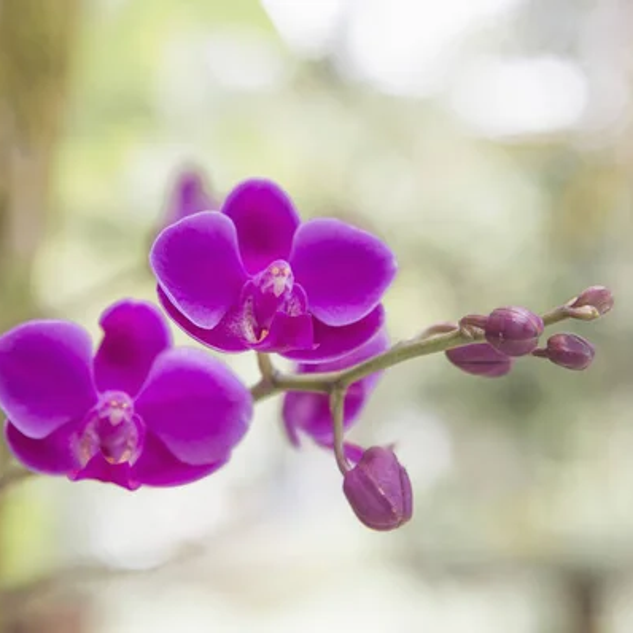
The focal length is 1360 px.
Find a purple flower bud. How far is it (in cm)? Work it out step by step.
Position in the image: (379, 490)
Edge pixels: (368, 449), (390, 528)
Apparent span = sqrt((390 - 368)^2 + (528 - 449)^2) = 82 px
Physical span: about 1.9 cm
Distance = focal length * physical span / apparent span = 1360 * 1.9 / 82 = 31.5 cm
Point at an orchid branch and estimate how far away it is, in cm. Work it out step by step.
Position in the image: (395, 355)
Edge pixels: (252, 393), (595, 310)
Apparent span = sqrt((595 - 252)^2 + (393 - 310)^2) = 353 px
Physical span: about 8.0 cm
Distance = focal length * physical span / apparent span = 1360 * 8.0 / 353 = 30.8 cm
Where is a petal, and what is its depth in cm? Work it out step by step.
Position in the image: (42, 374)
Edge pixels: (37, 438), (45, 320)
Apparent span = sqrt((45 - 37)^2 + (438 - 320)^2) = 118 px
Physical span: about 2.8 cm
Distance = focal length * physical span / apparent span = 1360 * 2.8 / 118 = 32.3 cm
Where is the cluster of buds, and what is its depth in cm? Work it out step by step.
Position in the image: (527, 336)
Edge pixels: (447, 357), (611, 309)
Apparent span = sqrt((611 - 447)^2 + (357 - 309)^2) = 171 px
Physical span: about 3.7 cm
Distance = focal length * physical span / apparent span = 1360 * 3.7 / 171 = 29.4 cm
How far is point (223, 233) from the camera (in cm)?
31.5
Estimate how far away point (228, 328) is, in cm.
32.2
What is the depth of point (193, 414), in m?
0.32
